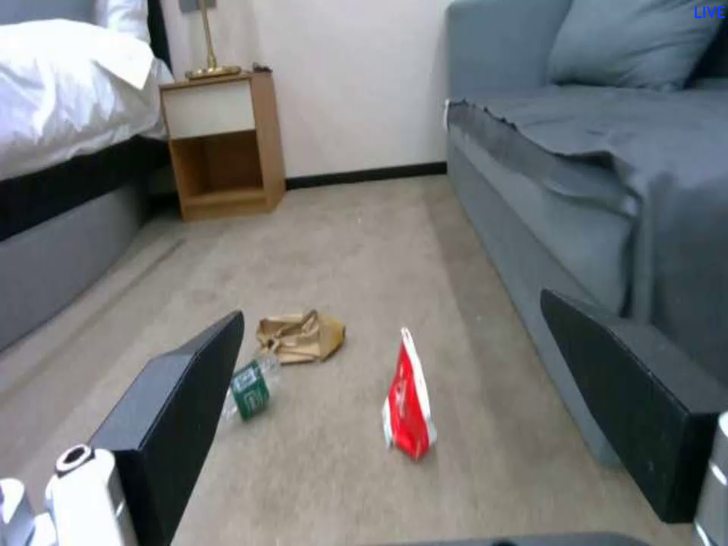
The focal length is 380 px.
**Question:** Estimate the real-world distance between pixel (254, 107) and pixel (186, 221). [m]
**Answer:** 0.50m

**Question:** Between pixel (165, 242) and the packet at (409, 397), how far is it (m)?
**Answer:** 1.25m

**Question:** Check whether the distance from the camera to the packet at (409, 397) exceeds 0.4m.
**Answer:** Yep

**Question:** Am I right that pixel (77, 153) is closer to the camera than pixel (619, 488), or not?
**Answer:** Nope

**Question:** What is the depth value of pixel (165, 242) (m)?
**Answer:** 1.46m

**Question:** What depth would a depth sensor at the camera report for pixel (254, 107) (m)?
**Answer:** 1.51m

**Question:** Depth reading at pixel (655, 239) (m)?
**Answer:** 0.35m

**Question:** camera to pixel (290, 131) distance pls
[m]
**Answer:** 1.85m

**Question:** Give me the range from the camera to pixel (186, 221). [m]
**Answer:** 1.65m

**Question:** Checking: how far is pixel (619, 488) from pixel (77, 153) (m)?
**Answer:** 1.42m

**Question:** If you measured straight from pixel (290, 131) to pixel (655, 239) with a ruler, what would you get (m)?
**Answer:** 1.70m

